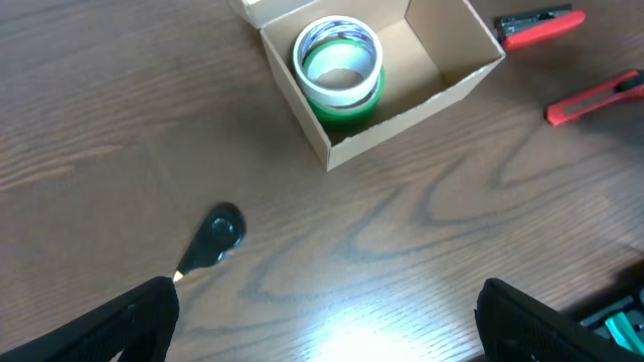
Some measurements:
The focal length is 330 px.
- lateral delta fingertips to the box at (x=444, y=51)
Answer in cm.
= 13.9 to the right
- How far is it, along the gripper's heading, from the fingertips to the box at (x=444, y=51)? Answer in cm. Leave out the unit.
= 33.4
- How far must the fingertips go to be at the tape roll at (x=334, y=28)? Answer in cm. Leave out the unit.
= 30.9
